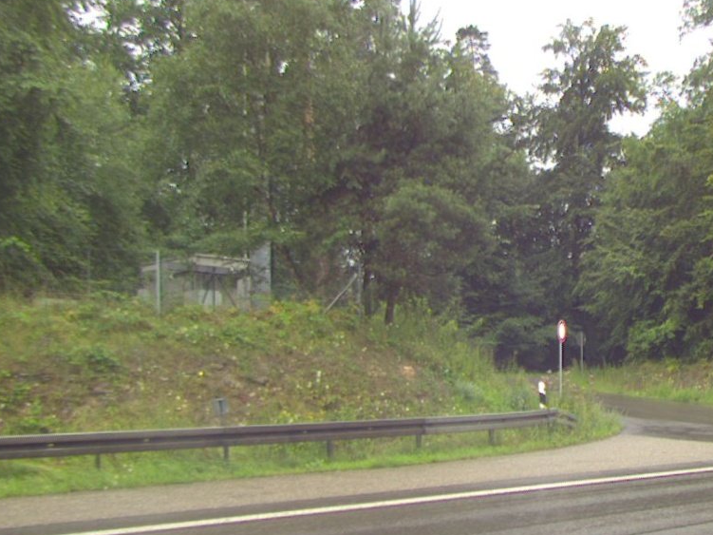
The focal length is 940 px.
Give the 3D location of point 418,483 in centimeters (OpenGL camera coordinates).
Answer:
(84, -282, -1267)

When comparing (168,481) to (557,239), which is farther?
(557,239)

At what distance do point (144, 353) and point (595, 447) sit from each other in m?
8.78

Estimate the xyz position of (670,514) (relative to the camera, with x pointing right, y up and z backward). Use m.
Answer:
(3.17, -2.39, -9.07)

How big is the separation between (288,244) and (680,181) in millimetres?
30174

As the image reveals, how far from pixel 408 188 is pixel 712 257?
71.8 ft

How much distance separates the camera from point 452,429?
1740 cm

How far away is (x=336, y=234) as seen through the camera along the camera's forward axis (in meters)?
21.6

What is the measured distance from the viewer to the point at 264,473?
48.2 ft

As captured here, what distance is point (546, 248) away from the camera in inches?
2690

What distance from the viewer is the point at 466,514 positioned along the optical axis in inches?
370

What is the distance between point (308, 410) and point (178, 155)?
778 cm

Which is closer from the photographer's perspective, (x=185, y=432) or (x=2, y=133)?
(x=185, y=432)

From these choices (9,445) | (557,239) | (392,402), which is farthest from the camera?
(557,239)

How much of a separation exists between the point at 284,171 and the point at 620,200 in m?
32.2

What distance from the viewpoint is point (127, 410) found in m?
15.9

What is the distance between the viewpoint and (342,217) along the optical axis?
866 inches

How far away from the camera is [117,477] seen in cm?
1379

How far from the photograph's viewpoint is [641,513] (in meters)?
9.22

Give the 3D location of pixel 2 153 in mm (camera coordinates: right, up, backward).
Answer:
(-6607, 2023, -19190)

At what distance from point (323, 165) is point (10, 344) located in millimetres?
9333

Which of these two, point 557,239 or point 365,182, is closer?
point 365,182

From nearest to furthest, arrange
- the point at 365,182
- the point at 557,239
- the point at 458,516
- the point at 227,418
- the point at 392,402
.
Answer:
the point at 458,516
the point at 227,418
the point at 392,402
the point at 365,182
the point at 557,239
